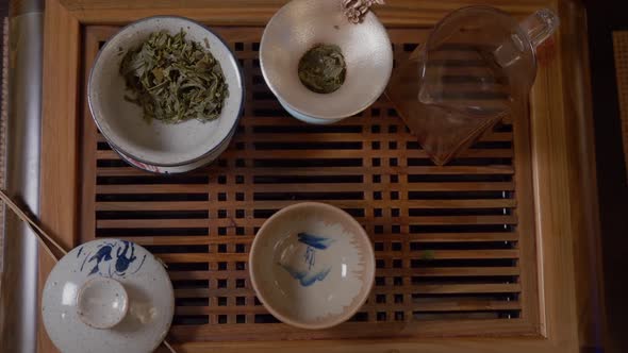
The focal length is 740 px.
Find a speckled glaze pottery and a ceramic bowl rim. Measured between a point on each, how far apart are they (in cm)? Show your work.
Speckled glaze pottery: at (157, 132), depth ≈ 47.5 cm
Ceramic bowl rim: at (237, 74), depth ≈ 45.4 cm
Gap across the image ≈ 6.4 cm
Depth gap = 47.5 - 45.4 = 2.1 cm
Total distance = √(gap across the image² + depth gap²) = √(6.4² + 2.1²) = 6.7 cm
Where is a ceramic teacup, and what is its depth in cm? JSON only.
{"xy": [312, 265], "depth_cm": 48.8}
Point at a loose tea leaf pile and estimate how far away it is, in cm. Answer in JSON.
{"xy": [174, 79], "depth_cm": 46.5}
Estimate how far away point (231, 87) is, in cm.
45.6
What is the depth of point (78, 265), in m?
0.456
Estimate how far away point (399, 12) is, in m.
0.492
